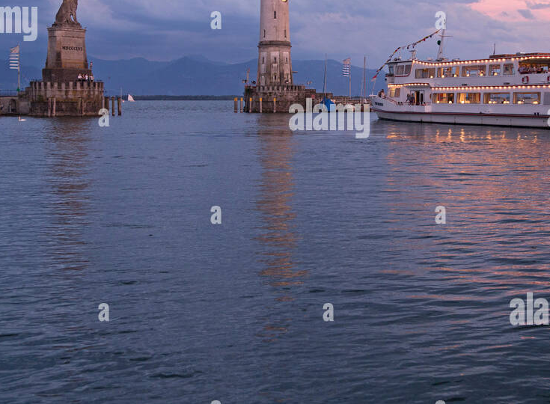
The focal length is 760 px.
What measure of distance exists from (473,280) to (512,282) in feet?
2.56

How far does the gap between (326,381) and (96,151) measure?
4712cm

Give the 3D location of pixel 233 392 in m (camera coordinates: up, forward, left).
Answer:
(-2.39, 9.81, 0.52)

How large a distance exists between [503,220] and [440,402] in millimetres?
14523

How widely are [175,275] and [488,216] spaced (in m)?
11.5

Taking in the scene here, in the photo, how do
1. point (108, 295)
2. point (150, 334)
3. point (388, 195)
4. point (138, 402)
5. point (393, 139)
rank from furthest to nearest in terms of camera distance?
point (393, 139) > point (388, 195) > point (108, 295) > point (150, 334) > point (138, 402)

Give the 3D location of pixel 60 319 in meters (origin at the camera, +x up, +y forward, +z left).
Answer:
(-1.95, 13.12, 3.57)

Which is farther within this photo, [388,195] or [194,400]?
[388,195]

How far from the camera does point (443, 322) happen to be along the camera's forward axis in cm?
1238

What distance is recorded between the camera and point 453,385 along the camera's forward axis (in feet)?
32.0

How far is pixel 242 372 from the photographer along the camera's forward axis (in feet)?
34.4

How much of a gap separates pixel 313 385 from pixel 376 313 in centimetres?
341

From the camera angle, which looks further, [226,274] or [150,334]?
[226,274]

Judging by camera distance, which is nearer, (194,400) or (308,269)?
(194,400)

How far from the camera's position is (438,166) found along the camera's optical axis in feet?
135

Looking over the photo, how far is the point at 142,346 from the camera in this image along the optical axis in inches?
457

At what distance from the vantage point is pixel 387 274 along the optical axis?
1594 cm

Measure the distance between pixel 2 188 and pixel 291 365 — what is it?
25.4 metres

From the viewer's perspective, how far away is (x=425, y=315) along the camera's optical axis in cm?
1284

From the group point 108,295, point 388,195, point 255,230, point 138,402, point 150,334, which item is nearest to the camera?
point 138,402

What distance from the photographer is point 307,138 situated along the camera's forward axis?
71.0 meters

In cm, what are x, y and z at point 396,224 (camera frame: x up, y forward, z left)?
(-65, 2234, -359)

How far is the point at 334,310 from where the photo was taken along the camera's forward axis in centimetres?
1331
